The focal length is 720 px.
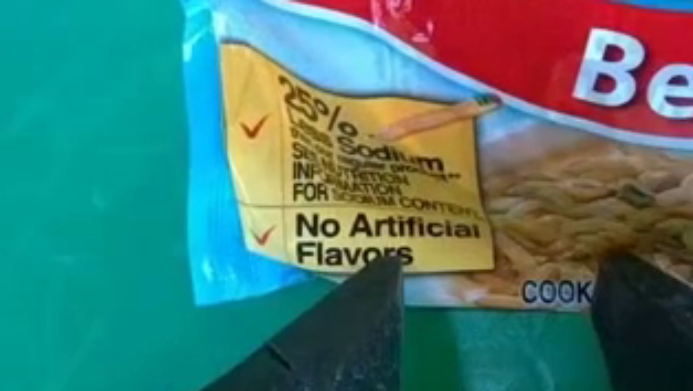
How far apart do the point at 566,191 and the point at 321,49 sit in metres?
0.035

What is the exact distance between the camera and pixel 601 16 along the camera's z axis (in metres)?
0.074

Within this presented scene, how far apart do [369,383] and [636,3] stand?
0.163 feet

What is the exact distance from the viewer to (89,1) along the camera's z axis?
12.7cm

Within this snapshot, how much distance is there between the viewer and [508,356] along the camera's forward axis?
108 mm

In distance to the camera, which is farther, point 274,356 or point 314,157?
point 314,157

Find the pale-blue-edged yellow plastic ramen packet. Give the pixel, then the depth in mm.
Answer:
(678, 67), 74 mm

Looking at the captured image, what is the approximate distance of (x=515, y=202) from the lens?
91mm

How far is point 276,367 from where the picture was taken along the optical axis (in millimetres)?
72

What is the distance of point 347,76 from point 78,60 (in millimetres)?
60

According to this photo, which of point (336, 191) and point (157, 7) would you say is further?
point (157, 7)

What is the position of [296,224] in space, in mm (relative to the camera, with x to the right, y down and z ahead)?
(-7, 4, 104)

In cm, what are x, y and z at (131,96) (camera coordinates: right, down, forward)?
(-3.5, -1.7, 12.6)

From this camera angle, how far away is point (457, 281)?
103 millimetres

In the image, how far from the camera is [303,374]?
7.0 centimetres

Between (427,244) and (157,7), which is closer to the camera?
(427,244)

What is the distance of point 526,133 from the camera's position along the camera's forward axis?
3.30 inches
